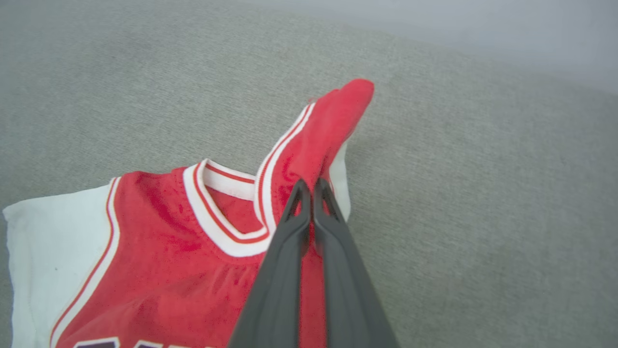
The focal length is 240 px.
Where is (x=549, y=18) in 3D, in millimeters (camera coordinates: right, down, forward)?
(338, -213, 305)

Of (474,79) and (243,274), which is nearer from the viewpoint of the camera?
(243,274)

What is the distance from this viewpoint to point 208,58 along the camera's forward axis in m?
0.256

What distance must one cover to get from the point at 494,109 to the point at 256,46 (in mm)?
251

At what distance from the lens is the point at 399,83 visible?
0.231 meters

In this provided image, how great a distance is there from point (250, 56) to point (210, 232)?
187mm

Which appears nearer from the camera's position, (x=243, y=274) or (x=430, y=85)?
(x=243, y=274)

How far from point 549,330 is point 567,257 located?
55mm

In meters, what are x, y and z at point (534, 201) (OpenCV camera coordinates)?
(0.181, 0.024, 0.180)

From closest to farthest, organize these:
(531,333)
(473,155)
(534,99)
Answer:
(531,333), (473,155), (534,99)

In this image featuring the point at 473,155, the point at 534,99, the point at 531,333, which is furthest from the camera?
the point at 534,99

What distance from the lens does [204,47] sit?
265 mm

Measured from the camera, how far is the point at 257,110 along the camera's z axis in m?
0.224

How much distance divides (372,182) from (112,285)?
0.214 metres

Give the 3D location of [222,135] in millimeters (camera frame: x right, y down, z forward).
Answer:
(-78, -33, 216)

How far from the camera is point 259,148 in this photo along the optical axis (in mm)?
208

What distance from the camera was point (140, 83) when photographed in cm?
24.8

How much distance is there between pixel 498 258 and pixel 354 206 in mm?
111

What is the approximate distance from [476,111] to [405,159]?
8.9 cm

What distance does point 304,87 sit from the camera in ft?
0.760

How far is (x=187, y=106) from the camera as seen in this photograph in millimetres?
232

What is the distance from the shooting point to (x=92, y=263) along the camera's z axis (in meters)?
0.181

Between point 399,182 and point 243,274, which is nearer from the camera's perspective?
point 243,274
